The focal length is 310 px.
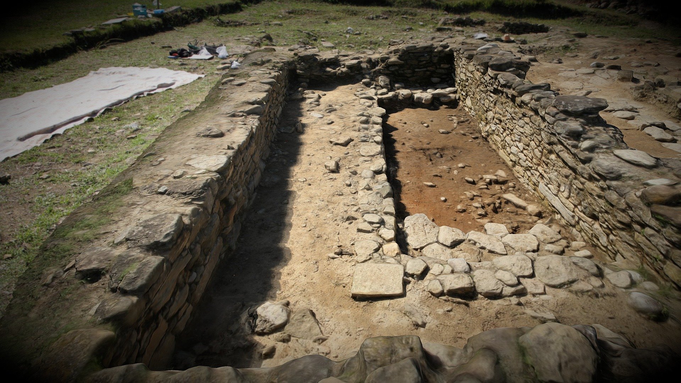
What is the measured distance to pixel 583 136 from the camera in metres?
3.54

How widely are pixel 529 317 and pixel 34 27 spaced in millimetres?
17254

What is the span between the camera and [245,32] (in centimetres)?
1287

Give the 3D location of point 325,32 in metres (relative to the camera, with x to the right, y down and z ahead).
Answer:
(-0.61, -6.27, 12.41)

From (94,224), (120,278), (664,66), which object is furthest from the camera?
(664,66)

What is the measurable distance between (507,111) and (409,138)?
1790 mm

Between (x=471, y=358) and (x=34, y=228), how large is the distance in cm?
427

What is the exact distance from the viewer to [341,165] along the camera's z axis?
4.86 meters

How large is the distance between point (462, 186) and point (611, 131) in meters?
1.88

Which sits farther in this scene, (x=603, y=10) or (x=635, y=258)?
(x=603, y=10)

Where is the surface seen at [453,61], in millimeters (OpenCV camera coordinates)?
(2961, -3417, 8250)

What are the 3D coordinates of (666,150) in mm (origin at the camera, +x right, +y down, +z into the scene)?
(4887, -613, 4711)

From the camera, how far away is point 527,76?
8.05 meters

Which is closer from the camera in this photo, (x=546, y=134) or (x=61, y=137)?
(x=546, y=134)

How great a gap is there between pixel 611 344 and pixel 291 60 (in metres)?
7.97

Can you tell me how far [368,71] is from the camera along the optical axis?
8.45 metres

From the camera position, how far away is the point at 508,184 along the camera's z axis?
194 inches

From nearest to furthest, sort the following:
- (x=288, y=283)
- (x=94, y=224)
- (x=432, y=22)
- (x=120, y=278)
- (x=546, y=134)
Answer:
(x=120, y=278) → (x=94, y=224) → (x=288, y=283) → (x=546, y=134) → (x=432, y=22)

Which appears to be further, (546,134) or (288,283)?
(546,134)

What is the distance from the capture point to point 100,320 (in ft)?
5.67

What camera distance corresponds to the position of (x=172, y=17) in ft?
44.8

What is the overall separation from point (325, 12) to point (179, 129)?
14.2 meters

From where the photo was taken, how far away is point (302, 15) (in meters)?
15.5
